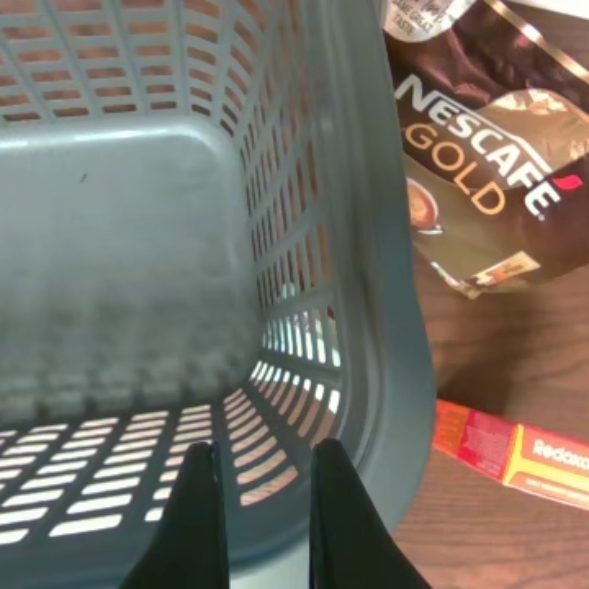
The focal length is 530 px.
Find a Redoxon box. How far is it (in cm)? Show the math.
Pixel: (535, 460)
Edge pixels: (513, 486), (531, 427)
Span in pixels = √((531 − 513)² + (486 − 427)²) = 62 px
Real span ≈ 3.7 cm
Distance = focal length × real span ÷ span in pixels = 530 × 3.7 ÷ 62 = 31.6 cm
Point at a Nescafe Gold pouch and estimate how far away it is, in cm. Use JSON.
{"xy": [550, 179], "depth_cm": 31.9}
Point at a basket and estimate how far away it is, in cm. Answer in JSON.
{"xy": [89, 283], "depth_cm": 41.4}
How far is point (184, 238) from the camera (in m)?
0.423
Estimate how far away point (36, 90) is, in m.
0.369
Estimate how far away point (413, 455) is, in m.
0.173
